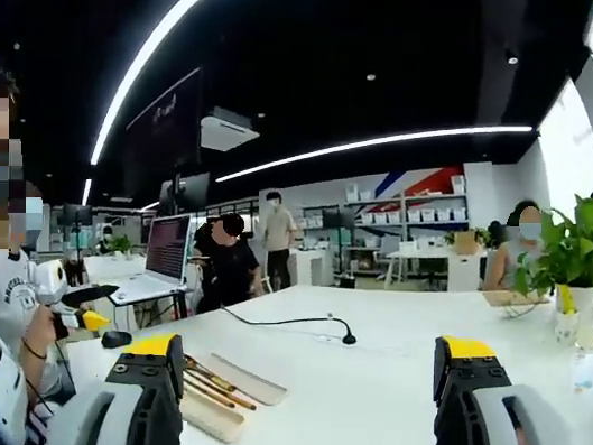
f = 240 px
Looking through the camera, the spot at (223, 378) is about 37.3 cm away.
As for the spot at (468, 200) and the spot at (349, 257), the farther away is the spot at (349, 257).
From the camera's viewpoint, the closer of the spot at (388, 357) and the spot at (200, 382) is the spot at (200, 382).
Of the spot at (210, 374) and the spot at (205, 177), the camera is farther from the spot at (205, 177).
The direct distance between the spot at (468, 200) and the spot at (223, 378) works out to 500.4 cm.
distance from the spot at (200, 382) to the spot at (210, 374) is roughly 3.0 cm
